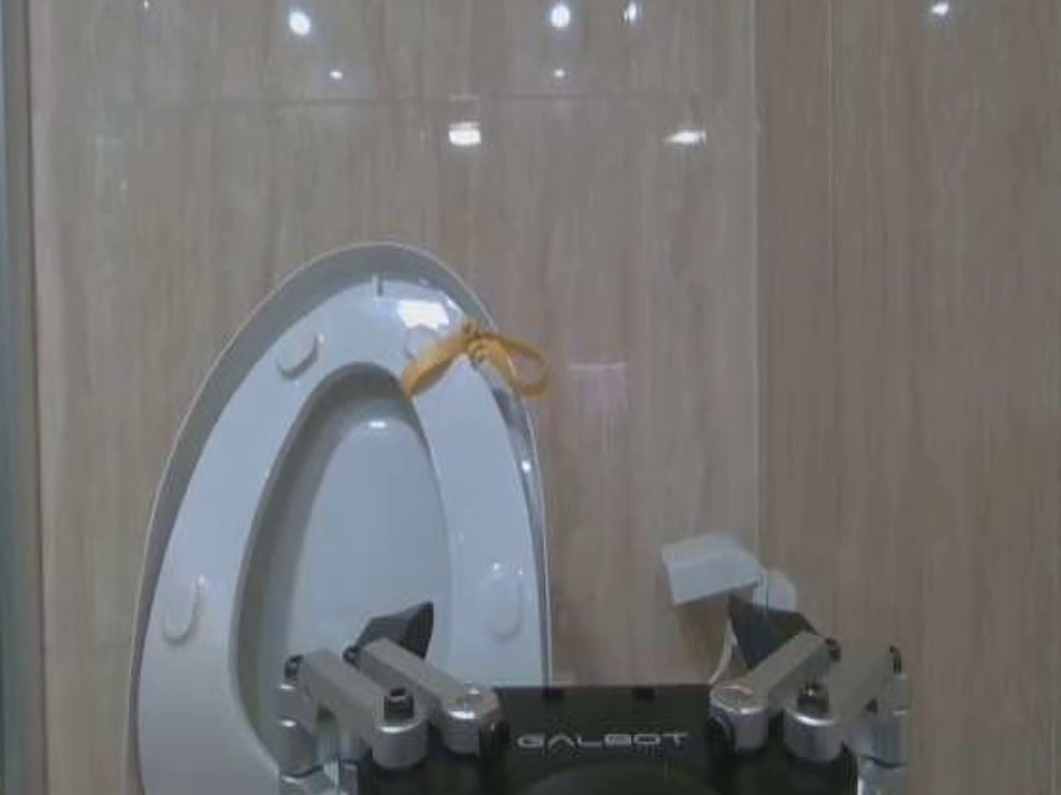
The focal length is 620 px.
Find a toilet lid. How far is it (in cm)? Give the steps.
Location: (324, 503)
Edge pixels: (147, 553), (544, 553)
Apparent span = 544 − 147 = 397 px
Actual span ≈ 38.3 cm
Depth = focal length × actual span ÷ apparent span = 620 × 38.3 ÷ 397 = 59.8 cm
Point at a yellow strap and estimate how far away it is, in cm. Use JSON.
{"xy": [482, 345], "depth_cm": 61.5}
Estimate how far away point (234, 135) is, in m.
0.892
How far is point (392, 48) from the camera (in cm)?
89.4
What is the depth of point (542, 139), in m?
0.895
